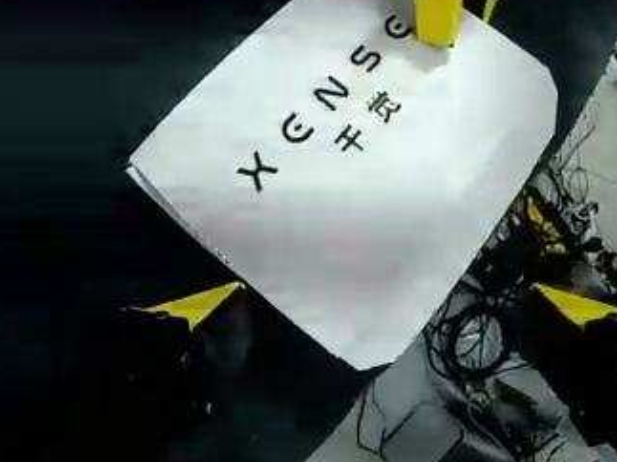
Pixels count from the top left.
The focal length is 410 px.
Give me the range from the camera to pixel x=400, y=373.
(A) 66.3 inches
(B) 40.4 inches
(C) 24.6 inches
(B)
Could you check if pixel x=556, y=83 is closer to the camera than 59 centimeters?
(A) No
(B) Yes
(B)
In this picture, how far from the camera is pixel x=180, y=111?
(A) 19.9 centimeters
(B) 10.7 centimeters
(A)
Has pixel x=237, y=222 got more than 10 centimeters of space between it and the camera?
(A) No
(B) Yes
(B)
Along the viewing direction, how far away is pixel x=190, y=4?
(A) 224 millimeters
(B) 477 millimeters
(A)
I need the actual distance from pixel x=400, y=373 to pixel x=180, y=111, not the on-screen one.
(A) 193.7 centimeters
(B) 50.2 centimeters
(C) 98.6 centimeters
(C)
